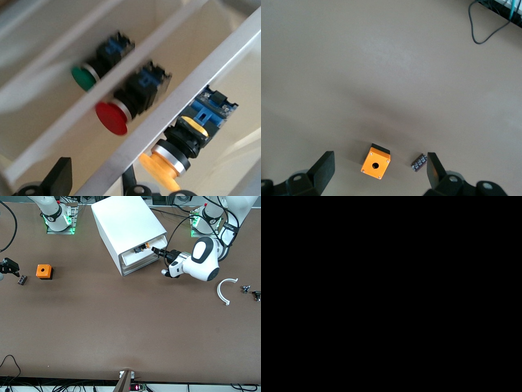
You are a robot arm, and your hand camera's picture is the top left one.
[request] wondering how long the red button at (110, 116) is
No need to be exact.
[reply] It's 4 centimetres long.
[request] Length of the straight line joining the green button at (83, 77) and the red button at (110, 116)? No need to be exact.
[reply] It's about 7 centimetres.
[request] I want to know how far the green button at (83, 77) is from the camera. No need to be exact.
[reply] The green button at (83, 77) sits about 28 centimetres away.
